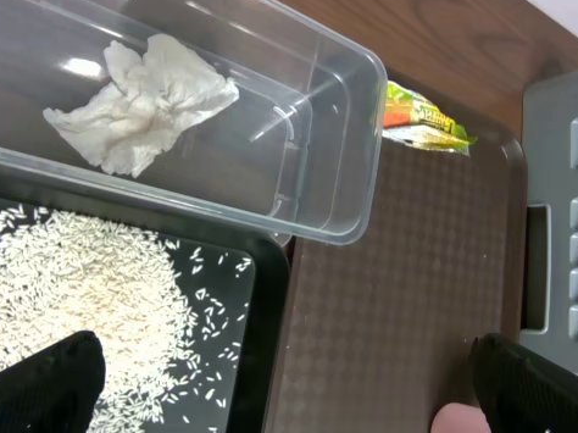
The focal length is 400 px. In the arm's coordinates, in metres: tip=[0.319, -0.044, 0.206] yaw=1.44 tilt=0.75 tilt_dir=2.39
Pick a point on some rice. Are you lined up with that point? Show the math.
Rice: at (68, 275)
Spot straight below the gripper: (143, 295)
Error right in the image ≈ -0.048 m
Error up in the image ≈ 0.014 m
Image right, in the arm's axes = (cos(yaw), sin(yaw)) = (cos(1.44), sin(1.44)) = (0.130, 0.991)
Image up, in the arm's axes = (-sin(yaw), cos(yaw)) = (-0.991, 0.130)
Move = error right × image right + error up × image up = -0.048 × (0.130, 0.991) + 0.014 × (-0.991, 0.130) = (-0.020, -0.046) m
Goal = tip + move = (0.319, -0.044) + (-0.020, -0.046) = (0.299, -0.090) m
Distance to move = √((-0.020)² + (-0.046)²) = 0.050 m
Lined up (within 0.02 m)? 0.050 ≥ 0.02, so no
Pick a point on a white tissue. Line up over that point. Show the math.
White tissue: at (166, 92)
Spot straight below the gripper: (143, 295)
Error right in the image ≈ 0.003 m
Error up in the image ≈ 0.140 m
Image right, in the arm's axes = (cos(yaw), sin(yaw)) = (cos(1.44), sin(1.44)) = (0.130, 0.991)
Image up, in the arm's axes = (-sin(yaw), cos(yaw)) = (-0.991, 0.130)
Move = error right × image right + error up × image up = 0.003 × (0.130, 0.991) + 0.140 × (-0.991, 0.130) = (-0.138, 0.021) m
Goal = tip + move = (0.319, -0.044) + (-0.138, 0.021) = (0.181, -0.023) m
Distance to move = √((-0.138)² + 0.021²) = 0.140 m
Lined up already (within 0.02 m)? 0.140 ≥ 0.02, so no
